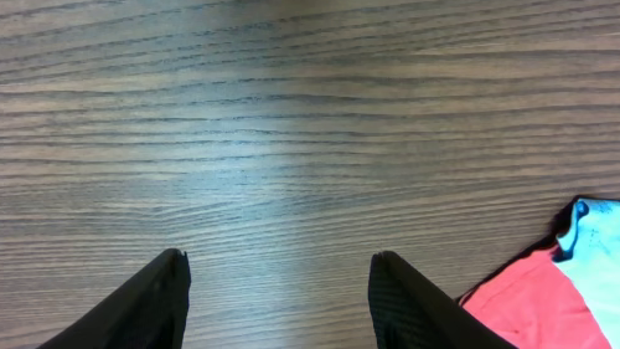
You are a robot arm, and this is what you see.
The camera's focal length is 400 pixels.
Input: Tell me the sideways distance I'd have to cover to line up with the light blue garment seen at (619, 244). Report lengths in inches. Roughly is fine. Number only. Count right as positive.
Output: 7
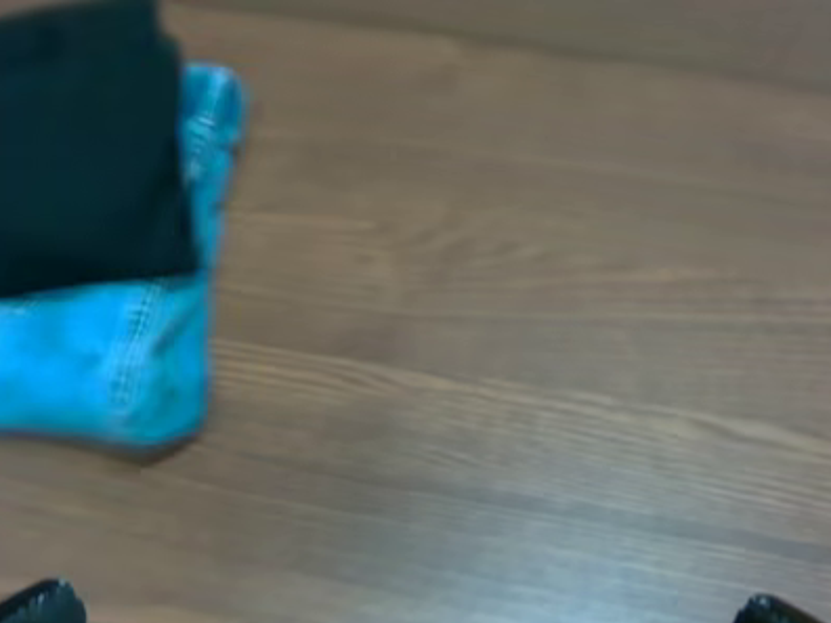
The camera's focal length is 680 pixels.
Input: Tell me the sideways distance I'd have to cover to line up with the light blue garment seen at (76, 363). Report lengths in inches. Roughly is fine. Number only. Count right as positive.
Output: -7
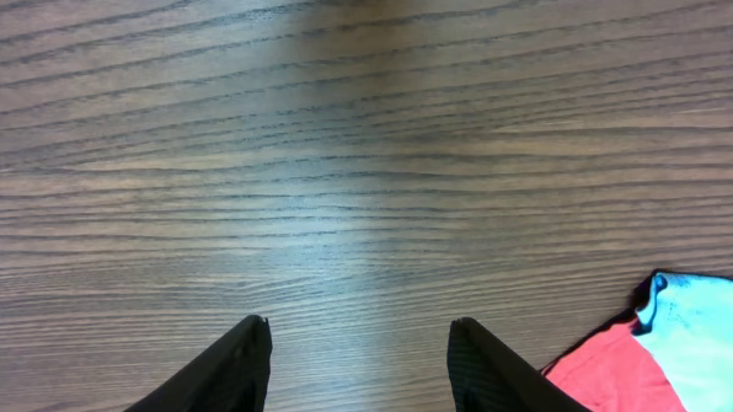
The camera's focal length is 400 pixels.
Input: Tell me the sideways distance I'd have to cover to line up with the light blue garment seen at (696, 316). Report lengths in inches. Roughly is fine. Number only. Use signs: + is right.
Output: 7
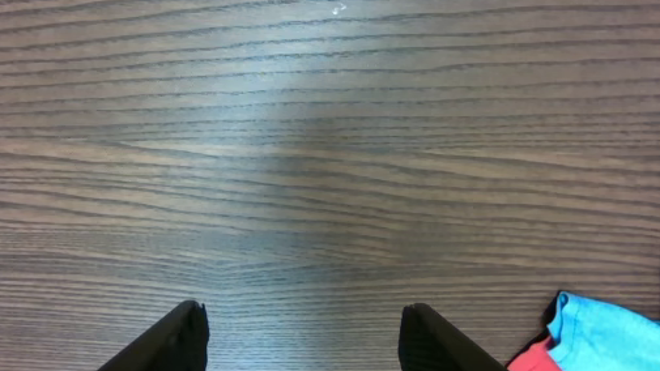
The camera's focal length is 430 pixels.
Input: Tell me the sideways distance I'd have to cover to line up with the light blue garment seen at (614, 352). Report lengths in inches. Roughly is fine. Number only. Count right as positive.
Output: 8
